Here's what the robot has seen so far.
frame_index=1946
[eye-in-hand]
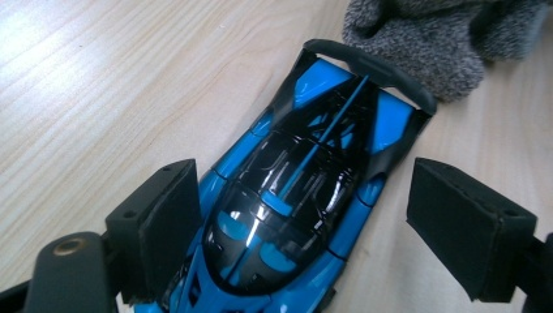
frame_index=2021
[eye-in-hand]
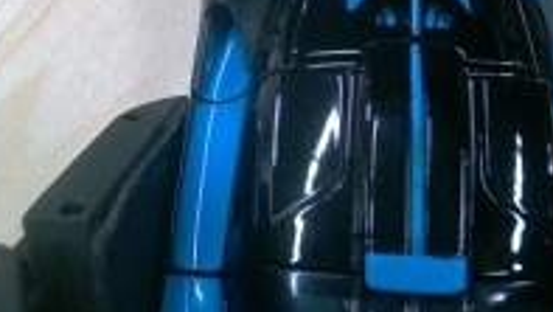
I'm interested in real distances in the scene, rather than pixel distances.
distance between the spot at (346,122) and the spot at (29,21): 0.075 meters
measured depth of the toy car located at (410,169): 0.073 meters
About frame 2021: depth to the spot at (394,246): 0.073 meters
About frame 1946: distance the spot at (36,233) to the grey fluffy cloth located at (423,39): 0.211 meters
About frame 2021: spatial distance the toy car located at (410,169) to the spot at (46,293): 0.042 meters
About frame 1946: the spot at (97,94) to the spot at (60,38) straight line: 0.055 meters
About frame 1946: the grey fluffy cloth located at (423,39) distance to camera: 0.154 meters
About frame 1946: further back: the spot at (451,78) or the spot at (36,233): the spot at (451,78)
